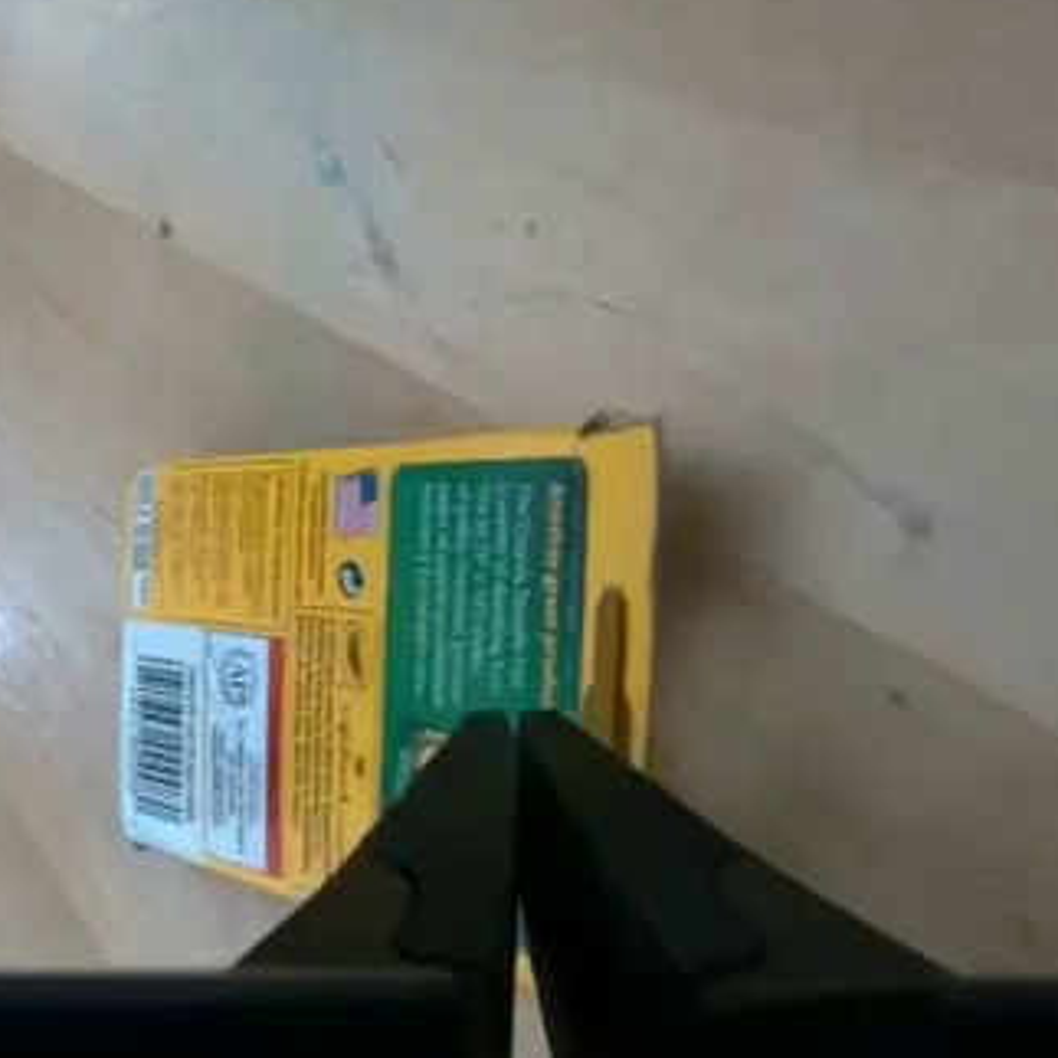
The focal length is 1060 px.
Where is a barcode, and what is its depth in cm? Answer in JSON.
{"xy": [162, 679], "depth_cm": 16.6}
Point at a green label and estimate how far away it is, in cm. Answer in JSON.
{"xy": [483, 610], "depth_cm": 12.3}
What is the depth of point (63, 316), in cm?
24.1
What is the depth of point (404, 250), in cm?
16.4
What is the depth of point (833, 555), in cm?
11.6
